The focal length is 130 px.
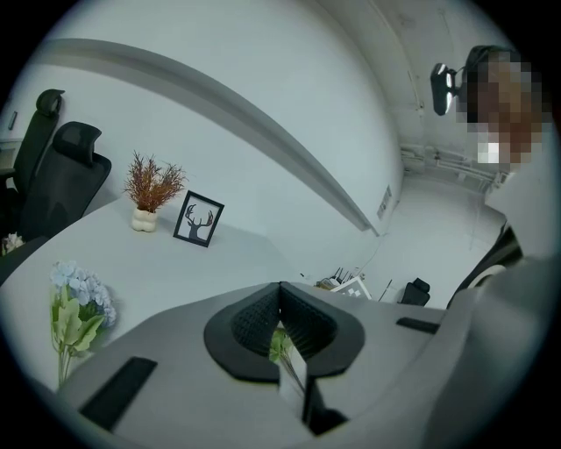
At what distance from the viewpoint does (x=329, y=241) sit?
1597 millimetres

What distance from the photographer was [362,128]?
3.322 feet

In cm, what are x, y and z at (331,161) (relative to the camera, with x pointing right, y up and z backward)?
(42.6, 47.7, -95.4)

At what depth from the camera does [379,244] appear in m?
2.220

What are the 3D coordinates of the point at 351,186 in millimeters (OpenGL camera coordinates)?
(734, 353, -1192)

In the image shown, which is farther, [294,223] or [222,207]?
[294,223]

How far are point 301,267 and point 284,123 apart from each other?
1.413m

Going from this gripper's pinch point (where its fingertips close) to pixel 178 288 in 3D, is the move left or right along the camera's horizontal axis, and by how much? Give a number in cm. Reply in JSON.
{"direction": "left", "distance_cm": 26.4}

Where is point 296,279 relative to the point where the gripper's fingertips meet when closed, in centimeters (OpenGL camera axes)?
(9.0, -25.2, -55.1)

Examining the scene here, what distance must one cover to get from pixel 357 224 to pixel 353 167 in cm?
105.2

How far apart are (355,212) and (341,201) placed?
0.399 meters

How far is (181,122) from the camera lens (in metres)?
0.530

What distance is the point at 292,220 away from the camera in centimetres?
117.4

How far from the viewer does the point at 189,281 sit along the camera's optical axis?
1.036 ft

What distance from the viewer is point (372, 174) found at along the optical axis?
53.11 inches

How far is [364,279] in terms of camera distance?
204.1 cm

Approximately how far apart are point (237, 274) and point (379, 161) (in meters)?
1.930

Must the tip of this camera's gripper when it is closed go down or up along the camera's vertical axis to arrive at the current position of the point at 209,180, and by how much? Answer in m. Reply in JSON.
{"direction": "up", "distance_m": 0.305}

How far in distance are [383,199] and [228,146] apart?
2.225 meters

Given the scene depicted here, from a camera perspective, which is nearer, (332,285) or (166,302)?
(166,302)

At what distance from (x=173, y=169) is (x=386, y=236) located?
3.113 meters

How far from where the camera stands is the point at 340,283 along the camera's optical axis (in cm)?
181.0

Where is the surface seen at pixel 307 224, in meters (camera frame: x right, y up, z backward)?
(0.288, -0.032, -1.290)

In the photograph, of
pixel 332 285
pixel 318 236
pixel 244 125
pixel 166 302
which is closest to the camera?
pixel 166 302

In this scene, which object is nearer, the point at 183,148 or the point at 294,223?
the point at 183,148

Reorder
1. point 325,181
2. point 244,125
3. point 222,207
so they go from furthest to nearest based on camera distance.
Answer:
point 325,181, point 244,125, point 222,207

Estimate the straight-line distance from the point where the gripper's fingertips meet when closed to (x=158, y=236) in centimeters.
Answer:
53.8
